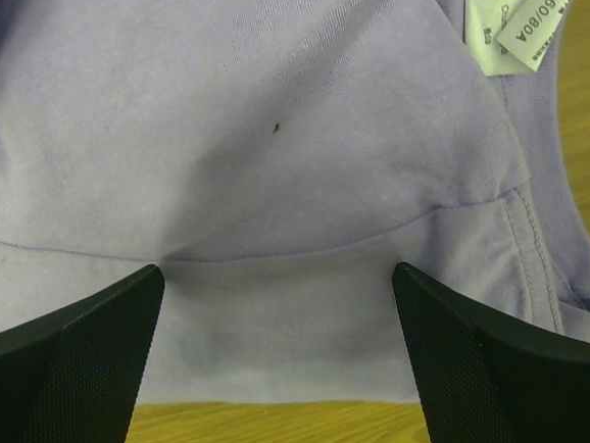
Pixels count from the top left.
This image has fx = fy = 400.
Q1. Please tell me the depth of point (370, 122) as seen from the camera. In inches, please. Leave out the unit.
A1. 5.5

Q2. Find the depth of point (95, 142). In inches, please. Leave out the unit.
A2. 5.8

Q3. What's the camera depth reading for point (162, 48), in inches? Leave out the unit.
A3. 5.4

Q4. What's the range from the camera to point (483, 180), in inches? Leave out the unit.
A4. 5.6

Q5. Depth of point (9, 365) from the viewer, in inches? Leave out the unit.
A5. 2.8

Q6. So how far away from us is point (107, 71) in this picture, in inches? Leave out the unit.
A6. 5.5

